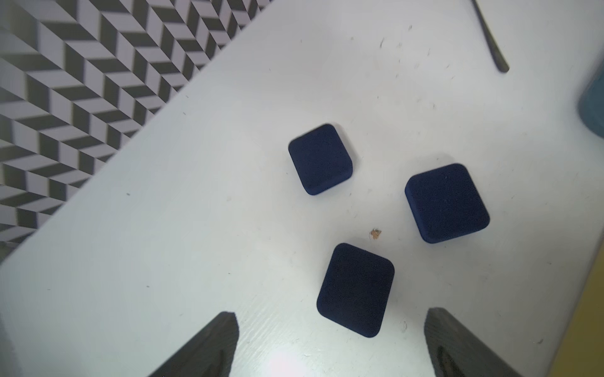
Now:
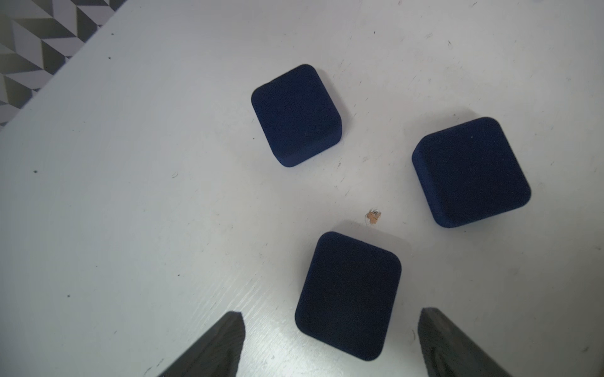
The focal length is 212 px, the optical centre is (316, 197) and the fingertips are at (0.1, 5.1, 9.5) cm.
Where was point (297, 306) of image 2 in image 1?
[318, 298]
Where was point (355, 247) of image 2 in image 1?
[361, 255]
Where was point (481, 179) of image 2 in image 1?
[453, 208]
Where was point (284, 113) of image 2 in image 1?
[311, 157]
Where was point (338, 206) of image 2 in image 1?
[349, 225]
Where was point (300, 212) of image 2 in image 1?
[321, 229]
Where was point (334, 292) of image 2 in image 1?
[345, 288]
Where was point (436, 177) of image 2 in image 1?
[421, 205]
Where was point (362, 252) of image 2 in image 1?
[366, 258]
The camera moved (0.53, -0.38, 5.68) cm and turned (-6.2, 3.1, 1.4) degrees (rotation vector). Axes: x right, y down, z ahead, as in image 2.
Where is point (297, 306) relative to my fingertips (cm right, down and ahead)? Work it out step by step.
Same point in image 1: (318, 298)
Lens distortion: small
Without the rotation = (318, 298) rotated by (6.2, -3.1, -1.4) degrees = (309, 271)
Parallax in y = 271 - 306 = -35 px
Pixels from centre = 271 - 197 = 74 px
Depth = (focal length * move down - pixels from centre * move ahead) / parallax = (212 * (-0.38) - 74 * 5.68) / (-35) = (-80.56 - 420.32) / (-35) = -500.88 / (-35) = 14.3 cm
Right of the camera: about -1.3 cm
Down from the camera: about 6.9 cm
Offset = (right, down, depth) - fingertips = (-1.3, 6.9, 14.3) - (0.1, 5.1, 9.5) = (-1.4, 1.8, 4.8) cm
Is that point where the fingertips would close? no
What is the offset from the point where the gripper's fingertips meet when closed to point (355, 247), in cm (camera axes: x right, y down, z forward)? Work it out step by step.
Same point in image 1: (361, 255)
Lens distortion: small, but non-square pixels can throw off triangulation
Estimated depth: about 13.8 cm
Right of the camera: about 2.5 cm
Down from the camera: about 3.1 cm
Offset = (right, down, depth) - fingertips = (2.5, 3.1, 13.8) - (0.1, 5.1, 9.5) = (2.4, -2.0, 4.3) cm
Is that point where the fingertips would close? no
